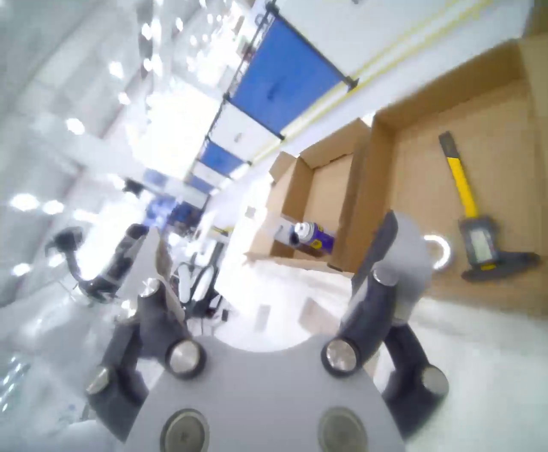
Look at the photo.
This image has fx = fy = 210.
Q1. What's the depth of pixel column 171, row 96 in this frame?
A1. around 3.951 m

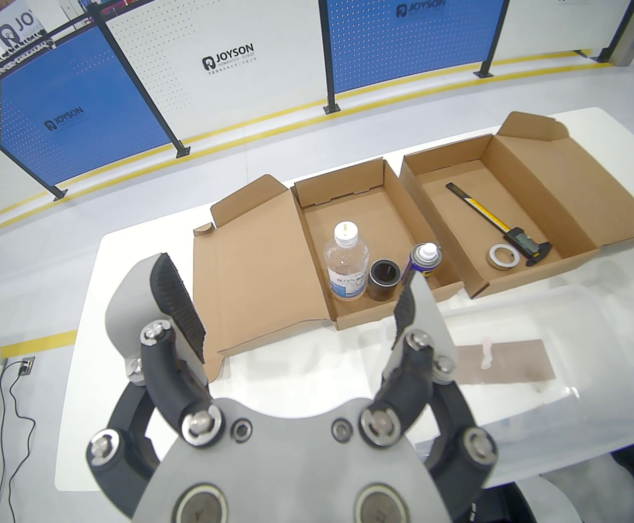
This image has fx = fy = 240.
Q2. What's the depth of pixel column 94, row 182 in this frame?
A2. around 2.317 m

